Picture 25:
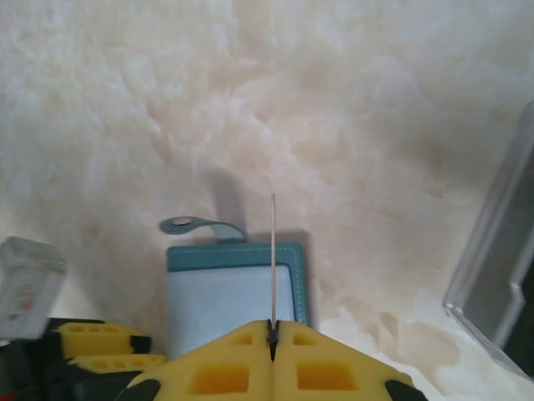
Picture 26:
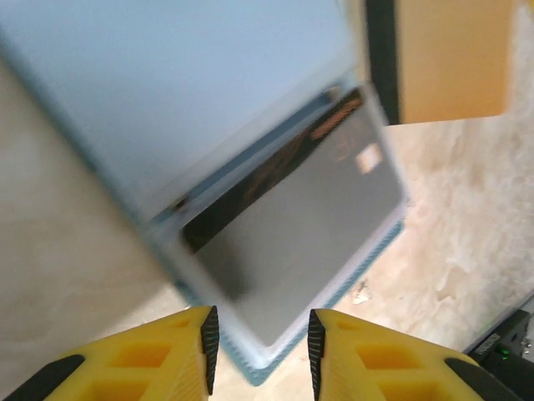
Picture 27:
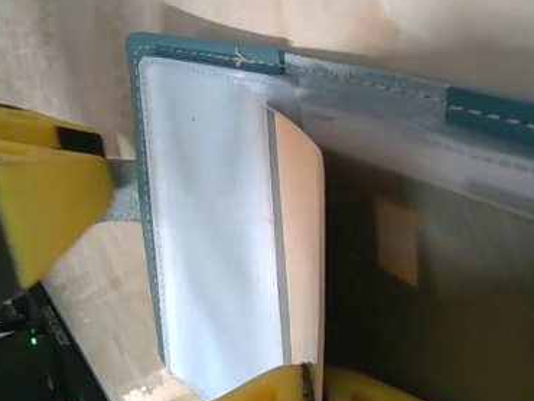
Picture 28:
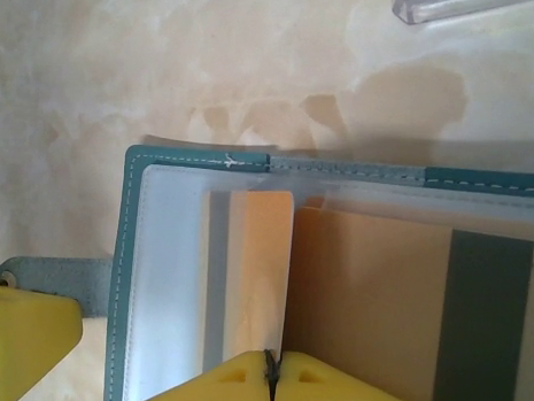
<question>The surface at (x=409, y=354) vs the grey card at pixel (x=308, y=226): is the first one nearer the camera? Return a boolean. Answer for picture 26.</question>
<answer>true</answer>
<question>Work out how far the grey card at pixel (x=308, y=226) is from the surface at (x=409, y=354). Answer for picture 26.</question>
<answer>6.0cm</answer>
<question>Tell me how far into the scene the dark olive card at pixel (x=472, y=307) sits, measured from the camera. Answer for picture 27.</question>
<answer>7.8cm</answer>
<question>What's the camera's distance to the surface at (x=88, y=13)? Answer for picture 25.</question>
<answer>31.2cm</answer>
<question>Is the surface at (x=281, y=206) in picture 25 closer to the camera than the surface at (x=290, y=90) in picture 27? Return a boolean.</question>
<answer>false</answer>
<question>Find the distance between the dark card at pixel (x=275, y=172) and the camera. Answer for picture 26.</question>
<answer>10.8cm</answer>
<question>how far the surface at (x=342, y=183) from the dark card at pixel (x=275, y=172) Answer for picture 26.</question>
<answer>3.2cm</answer>
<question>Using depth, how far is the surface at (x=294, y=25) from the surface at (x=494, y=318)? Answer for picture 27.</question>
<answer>6.5cm</answer>
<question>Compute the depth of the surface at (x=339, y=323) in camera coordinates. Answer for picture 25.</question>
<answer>19.4cm</answer>
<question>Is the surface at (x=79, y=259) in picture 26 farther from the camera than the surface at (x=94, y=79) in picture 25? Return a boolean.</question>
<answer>false</answer>
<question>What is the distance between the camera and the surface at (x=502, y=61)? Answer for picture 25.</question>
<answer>16.4cm</answer>
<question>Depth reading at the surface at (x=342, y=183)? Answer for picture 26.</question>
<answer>12.7cm</answer>
